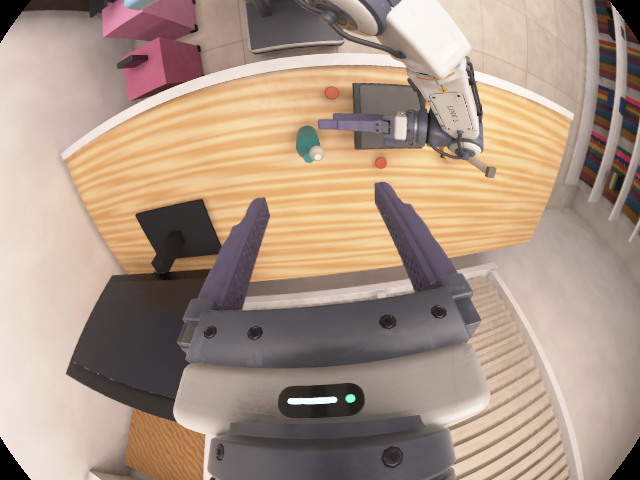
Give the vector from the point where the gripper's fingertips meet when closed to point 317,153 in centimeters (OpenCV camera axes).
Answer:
(-0.6, -14.7, 27.7)

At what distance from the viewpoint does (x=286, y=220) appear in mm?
896

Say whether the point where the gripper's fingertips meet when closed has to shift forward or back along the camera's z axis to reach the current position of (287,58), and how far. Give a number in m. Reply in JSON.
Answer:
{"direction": "forward", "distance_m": 0.346}

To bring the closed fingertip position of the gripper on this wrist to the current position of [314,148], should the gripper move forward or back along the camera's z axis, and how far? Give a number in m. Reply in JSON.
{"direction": "forward", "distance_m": 0.284}

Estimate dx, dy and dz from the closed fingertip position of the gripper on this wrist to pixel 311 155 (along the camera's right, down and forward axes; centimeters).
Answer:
(-1.8, -14.8, 28.9)

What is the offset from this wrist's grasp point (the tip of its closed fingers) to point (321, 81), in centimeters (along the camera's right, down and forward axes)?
(0.4, -45.6, 41.2)

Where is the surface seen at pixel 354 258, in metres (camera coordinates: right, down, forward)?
(0.163, 0.087, 1.057)

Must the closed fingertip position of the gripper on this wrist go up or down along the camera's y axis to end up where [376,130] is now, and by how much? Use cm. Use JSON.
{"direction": "up", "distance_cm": 14.2}

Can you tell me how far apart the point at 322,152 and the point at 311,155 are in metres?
0.024

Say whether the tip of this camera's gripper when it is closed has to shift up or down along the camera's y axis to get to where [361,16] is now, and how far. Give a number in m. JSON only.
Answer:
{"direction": "up", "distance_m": 0.142}

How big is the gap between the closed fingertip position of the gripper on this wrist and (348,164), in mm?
652

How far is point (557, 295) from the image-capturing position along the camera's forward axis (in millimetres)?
1090

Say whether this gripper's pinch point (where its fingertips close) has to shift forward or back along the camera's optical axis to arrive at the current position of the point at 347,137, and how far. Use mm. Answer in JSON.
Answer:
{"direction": "forward", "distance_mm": 537}

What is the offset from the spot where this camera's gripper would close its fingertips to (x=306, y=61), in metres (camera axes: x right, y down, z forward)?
(-0.040, -0.496, 0.357)

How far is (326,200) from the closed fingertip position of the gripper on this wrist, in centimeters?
69.7

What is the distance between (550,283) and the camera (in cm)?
119.5

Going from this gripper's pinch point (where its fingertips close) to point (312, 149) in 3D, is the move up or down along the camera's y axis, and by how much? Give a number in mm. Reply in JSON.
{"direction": "up", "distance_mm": 161}

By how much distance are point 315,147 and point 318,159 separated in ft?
0.097

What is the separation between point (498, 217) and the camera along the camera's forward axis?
962 mm

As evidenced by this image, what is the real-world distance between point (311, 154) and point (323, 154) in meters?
0.025
